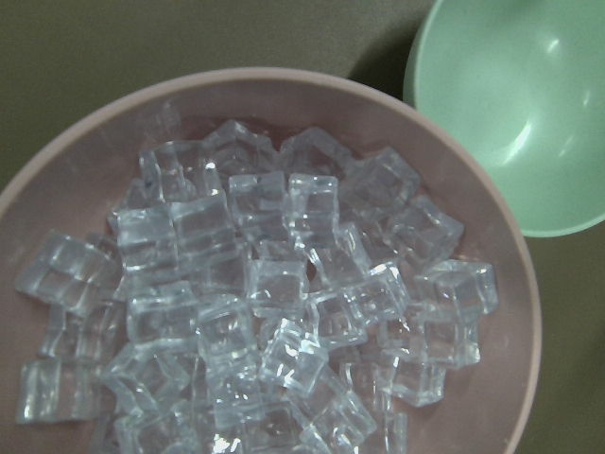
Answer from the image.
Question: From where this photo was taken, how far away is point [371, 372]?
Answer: 21.1 cm

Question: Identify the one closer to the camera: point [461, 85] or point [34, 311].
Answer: point [34, 311]

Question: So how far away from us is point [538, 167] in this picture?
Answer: 24.2 cm

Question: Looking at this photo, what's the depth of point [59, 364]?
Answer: 16.3 cm

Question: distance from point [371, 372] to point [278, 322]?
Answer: 5.7 cm

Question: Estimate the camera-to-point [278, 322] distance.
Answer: 18.9 cm

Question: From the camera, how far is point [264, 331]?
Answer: 18.6 cm

